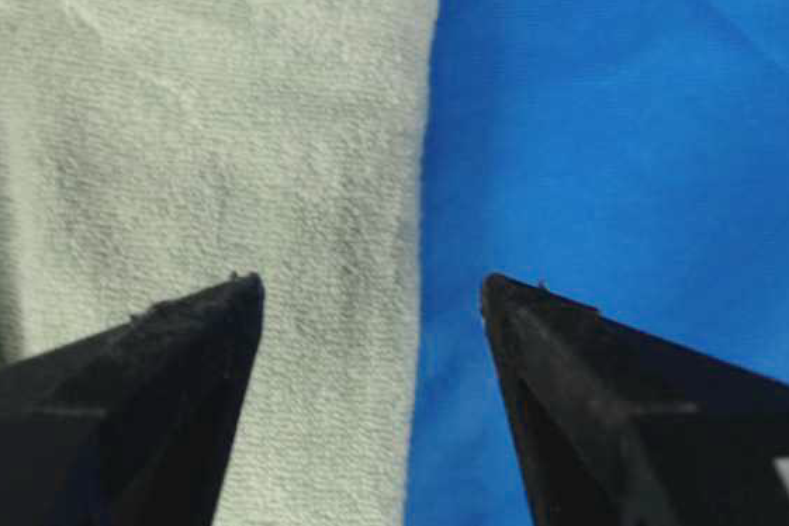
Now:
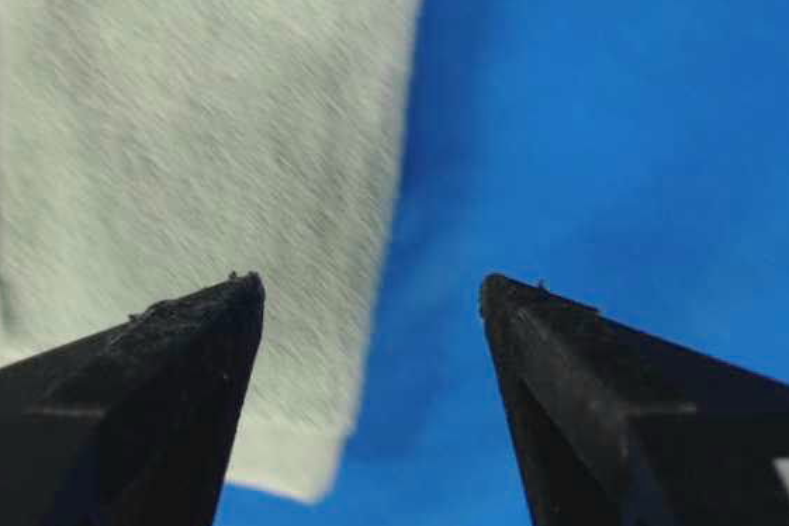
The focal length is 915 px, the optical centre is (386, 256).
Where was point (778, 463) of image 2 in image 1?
on the gripper
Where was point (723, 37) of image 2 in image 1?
[731, 150]
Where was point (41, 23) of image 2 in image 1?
[60, 211]
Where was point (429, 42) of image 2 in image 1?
[439, 181]
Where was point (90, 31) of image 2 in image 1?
[108, 215]
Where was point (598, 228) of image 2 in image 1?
hidden
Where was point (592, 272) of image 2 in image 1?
hidden
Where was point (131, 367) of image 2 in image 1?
on the gripper
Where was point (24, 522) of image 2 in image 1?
on the gripper
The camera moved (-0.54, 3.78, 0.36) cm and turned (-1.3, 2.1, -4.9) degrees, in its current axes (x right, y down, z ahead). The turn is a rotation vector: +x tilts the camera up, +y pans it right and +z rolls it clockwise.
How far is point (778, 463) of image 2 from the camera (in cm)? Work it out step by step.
In image 1: it moves with the camera, so can't triangulate
Estimated depth ≈ 8.0 cm
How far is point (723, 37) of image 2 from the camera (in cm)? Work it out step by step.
In image 1: (731, 150)
Lens distortion: small
Corrected for the turn = (731, 150) rotated by (1.3, -2.1, 4.9) degrees = (703, 159)
Shift in y = 159 - 37 = 122 px
Pixels from centre = 159 - 256 = -97 px
Depth = (focal length · move down - pixels from centre · move ahead) / shift = (915 · 3.78 - (-97) · 0.36) / 122 = (3458.7 - (-34.92)) / 122 = 3493.62 / 122 = 28.6 cm
